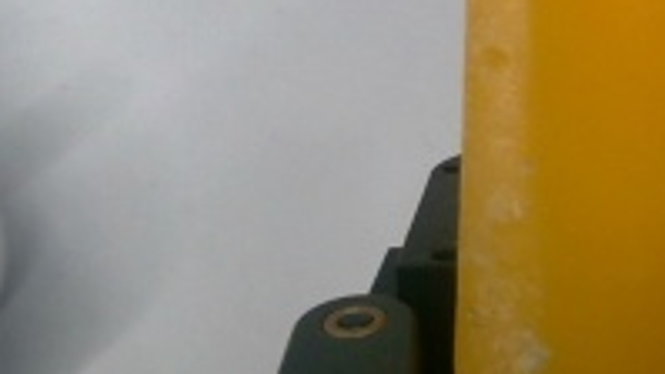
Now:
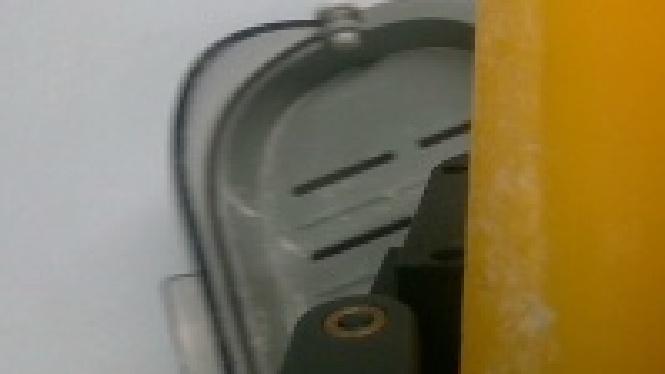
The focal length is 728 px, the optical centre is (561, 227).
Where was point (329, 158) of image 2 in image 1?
out of view
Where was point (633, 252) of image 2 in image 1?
moved
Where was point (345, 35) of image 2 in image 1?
out of view
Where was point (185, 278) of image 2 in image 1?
out of view
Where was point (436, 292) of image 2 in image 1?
on the gripper
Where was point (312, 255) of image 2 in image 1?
out of view
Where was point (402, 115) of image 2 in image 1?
out of view
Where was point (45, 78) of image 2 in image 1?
out of view
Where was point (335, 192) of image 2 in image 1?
out of view
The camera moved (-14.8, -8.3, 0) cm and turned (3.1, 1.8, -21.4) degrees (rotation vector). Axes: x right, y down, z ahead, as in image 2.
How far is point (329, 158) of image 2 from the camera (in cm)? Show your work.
Same point in image 1: out of view, so can't triangulate
Estimated depth ≈ 16.8 cm
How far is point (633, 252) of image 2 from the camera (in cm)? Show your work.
Same point in image 1: it moved, so can't triangulate
Estimated depth ≈ 7.4 cm
